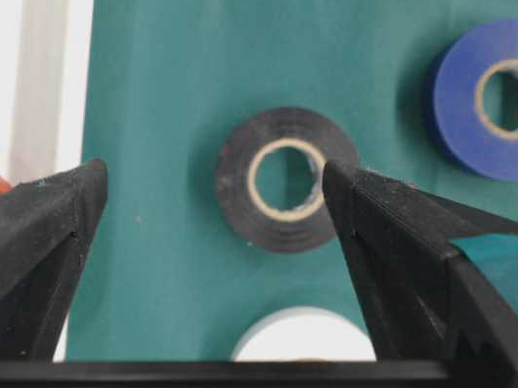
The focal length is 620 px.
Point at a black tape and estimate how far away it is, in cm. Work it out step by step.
Pixel: (301, 229)
Edge pixels: (260, 246), (305, 109)
Apparent span = √((305 − 260)² + (246 − 109)²) = 144 px
True span ≈ 6.7 cm
Depth = focal length × true span / apparent span = 620 × 6.7 / 144 = 28.8 cm
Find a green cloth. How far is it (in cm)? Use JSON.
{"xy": [228, 21], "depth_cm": 31.1}
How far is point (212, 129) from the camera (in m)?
0.309
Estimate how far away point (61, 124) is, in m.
0.269
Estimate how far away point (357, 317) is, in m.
0.306
